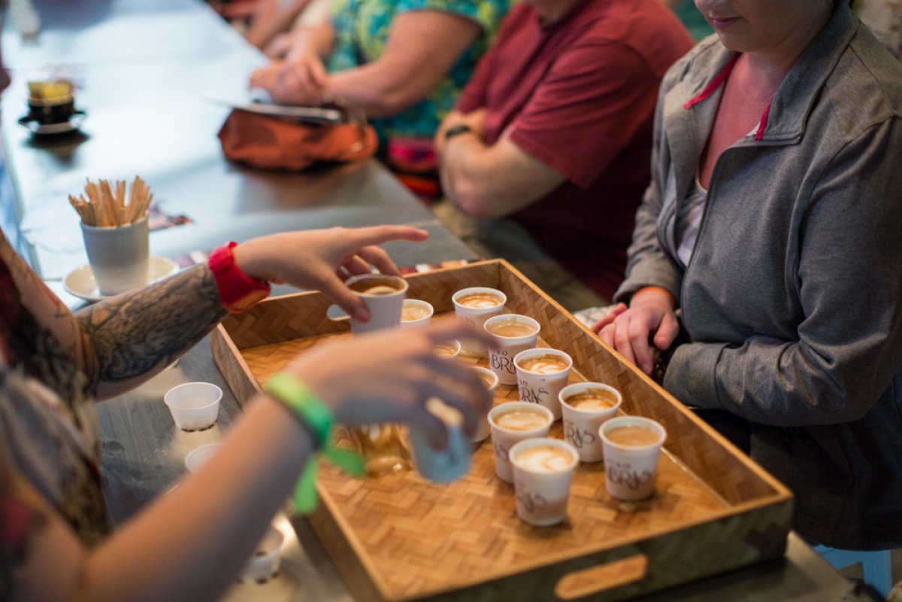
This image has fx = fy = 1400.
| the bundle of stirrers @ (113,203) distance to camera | 1.49m |
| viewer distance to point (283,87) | 2.24m |
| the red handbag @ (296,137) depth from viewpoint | 1.99m |
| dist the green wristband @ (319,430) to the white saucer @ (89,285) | 0.69m |
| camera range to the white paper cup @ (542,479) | 1.12m |
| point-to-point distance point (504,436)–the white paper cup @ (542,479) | 0.08m |
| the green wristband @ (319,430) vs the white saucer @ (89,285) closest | the green wristband |
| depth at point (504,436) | 1.19m |
